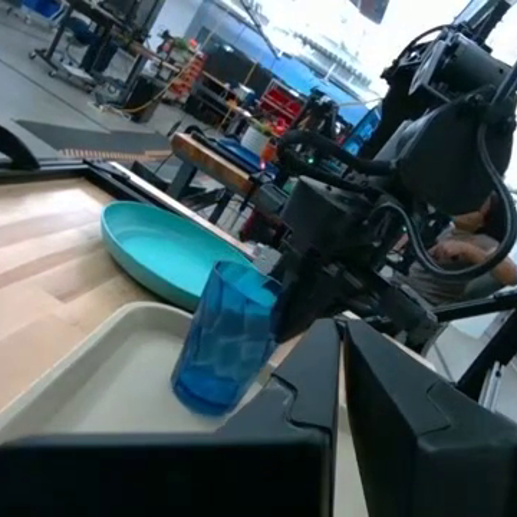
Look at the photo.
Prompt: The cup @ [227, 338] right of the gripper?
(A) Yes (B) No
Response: B

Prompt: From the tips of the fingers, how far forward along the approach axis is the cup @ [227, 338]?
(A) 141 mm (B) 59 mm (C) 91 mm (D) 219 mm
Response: D

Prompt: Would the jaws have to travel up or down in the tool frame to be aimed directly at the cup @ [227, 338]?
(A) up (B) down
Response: B

